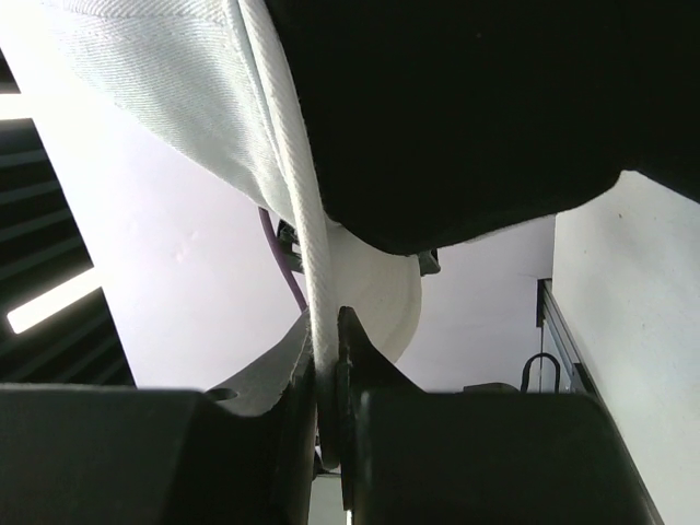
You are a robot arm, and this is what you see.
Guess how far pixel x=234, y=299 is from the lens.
Looks like 928 millimeters.

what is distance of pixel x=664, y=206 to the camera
Pixel x=664, y=206 sits about 316 millimeters away.

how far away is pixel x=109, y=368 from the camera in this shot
It's 2610 millimeters away.

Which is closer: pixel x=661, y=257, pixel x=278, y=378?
Pixel x=278, y=378 is closest.

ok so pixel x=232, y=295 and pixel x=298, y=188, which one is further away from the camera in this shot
Pixel x=232, y=295 is further.

